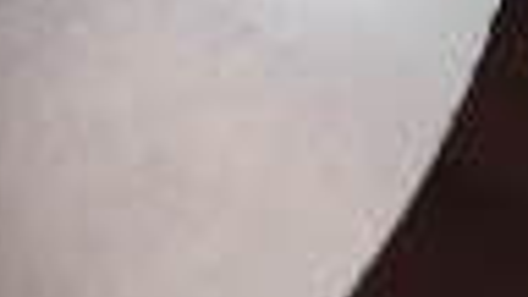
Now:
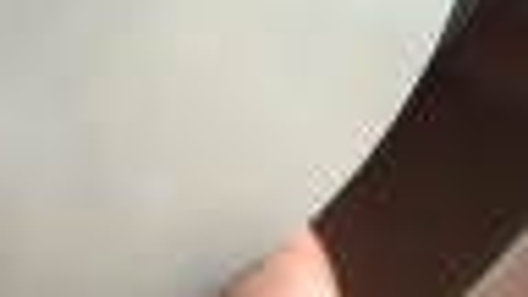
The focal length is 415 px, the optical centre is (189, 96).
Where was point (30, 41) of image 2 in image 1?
out of view
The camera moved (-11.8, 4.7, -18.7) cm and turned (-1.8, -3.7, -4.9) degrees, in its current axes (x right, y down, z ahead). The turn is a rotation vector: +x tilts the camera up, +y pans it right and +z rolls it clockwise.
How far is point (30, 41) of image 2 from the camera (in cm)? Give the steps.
Same point in image 1: out of view, so can't triangulate
Estimated depth ≈ 21.9 cm
